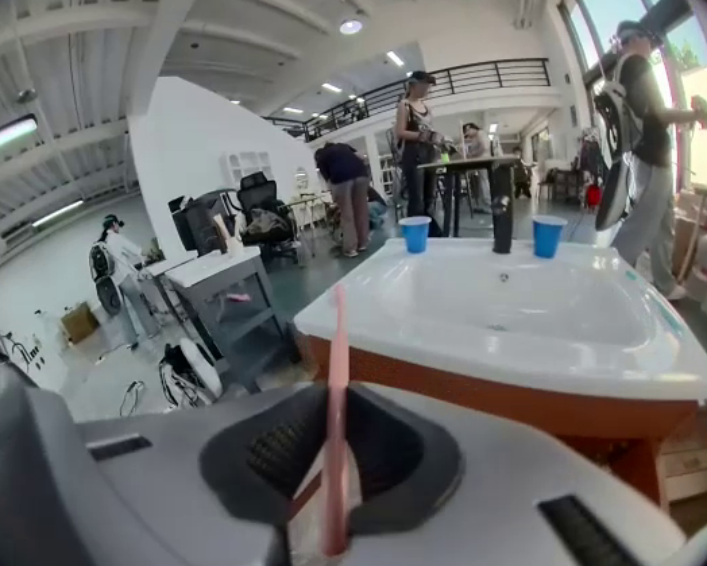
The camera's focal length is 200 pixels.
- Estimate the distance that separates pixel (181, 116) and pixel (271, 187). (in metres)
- 2.13 metres.
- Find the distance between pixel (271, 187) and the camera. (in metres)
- 2.22 metres.
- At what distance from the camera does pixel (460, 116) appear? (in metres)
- 4.08 metres.
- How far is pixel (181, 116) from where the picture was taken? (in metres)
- 1.93 metres.
